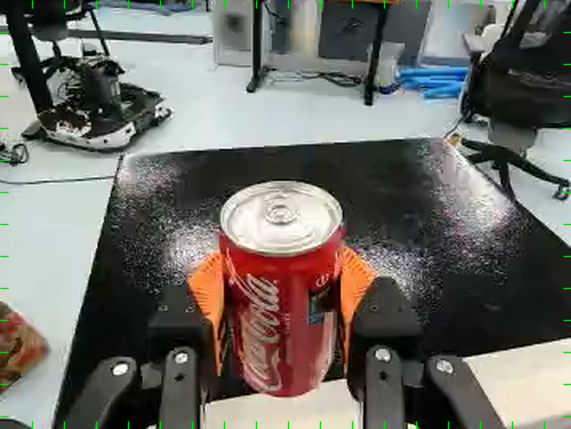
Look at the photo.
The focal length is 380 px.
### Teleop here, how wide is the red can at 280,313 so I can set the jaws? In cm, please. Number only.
4.5

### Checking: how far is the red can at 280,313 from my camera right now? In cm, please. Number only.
16.7

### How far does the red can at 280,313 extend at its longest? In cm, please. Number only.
11.0

